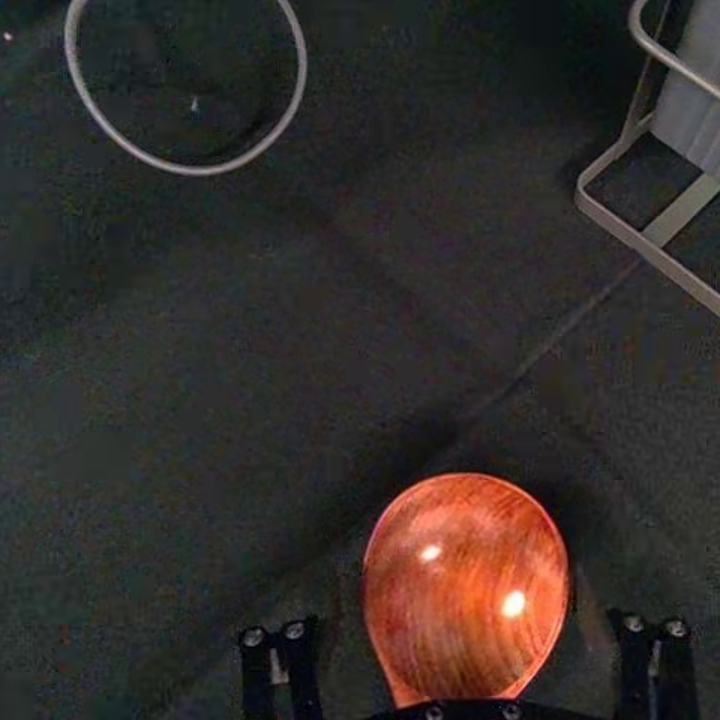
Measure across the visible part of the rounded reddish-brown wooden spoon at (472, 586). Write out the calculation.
Real size ~ 6.2 cm
Edges: (361, 597), (572, 578)
Apparent size = sqrt((572 - 361)**2 + (597 - 578)**2) = 212 px
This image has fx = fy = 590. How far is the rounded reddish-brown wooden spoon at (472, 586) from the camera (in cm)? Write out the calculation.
Distance from the camera = focal length * real size / apparent size = 590 * 6.2 / 212 = 17.3 cm
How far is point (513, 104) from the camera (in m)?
0.26
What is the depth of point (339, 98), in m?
0.27
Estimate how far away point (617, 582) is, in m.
0.20
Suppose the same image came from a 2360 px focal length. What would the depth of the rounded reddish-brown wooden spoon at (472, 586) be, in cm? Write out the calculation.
Distance from the camera = focal length * real size / apparent size = 2360 * 6.2 / 212 = 69.0 cm
